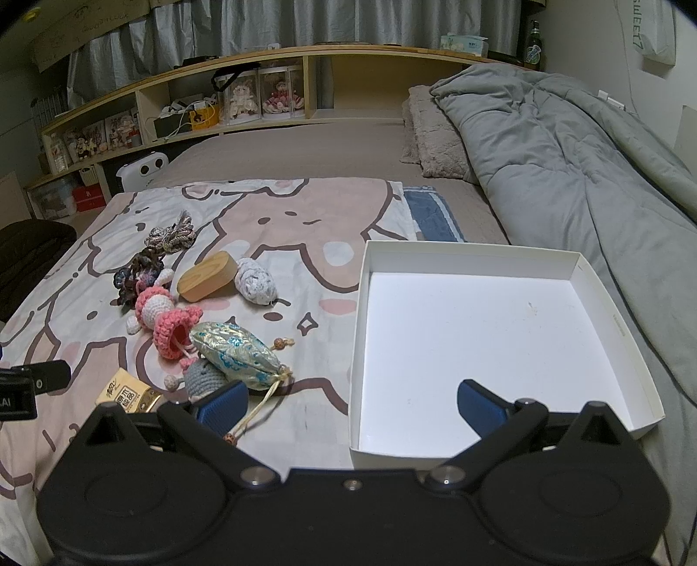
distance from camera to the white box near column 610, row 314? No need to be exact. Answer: approximately 312 millimetres
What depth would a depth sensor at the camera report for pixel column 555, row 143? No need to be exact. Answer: approximately 557 millimetres
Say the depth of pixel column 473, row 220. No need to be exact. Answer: approximately 599 millimetres
